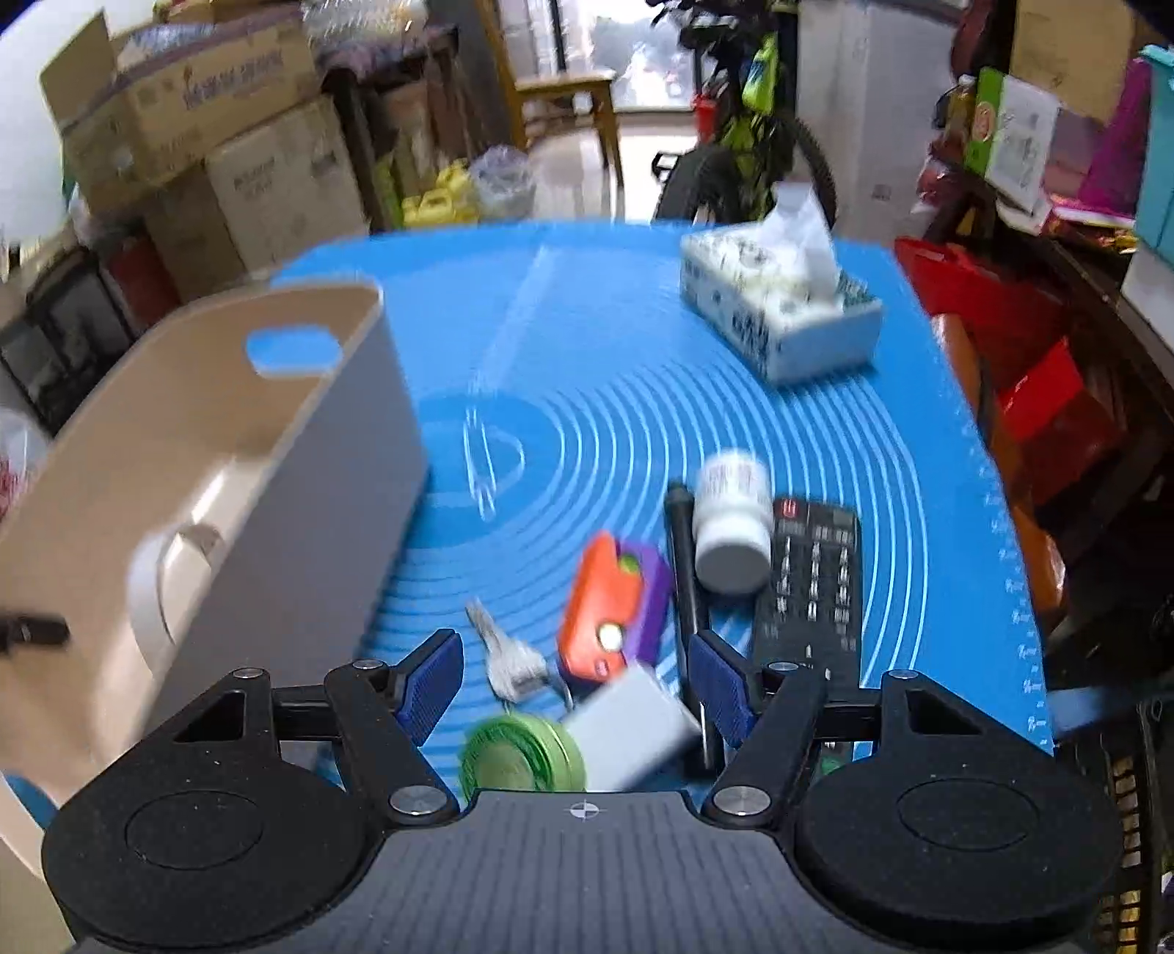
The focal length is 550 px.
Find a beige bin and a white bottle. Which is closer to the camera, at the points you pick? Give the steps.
Beige bin: pixel (156, 498), depth ~ 28.6 cm
White bottle: pixel (731, 511), depth ~ 22.7 cm
Compare the depths: 22.7 < 28.6
Closer to the camera: white bottle
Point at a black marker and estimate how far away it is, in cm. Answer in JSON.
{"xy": [706, 756], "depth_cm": 19.1}
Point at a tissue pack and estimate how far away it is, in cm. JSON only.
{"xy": [752, 286], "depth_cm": 31.8}
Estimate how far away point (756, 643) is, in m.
0.212
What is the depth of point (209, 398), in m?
0.307
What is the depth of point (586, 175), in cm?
191.2
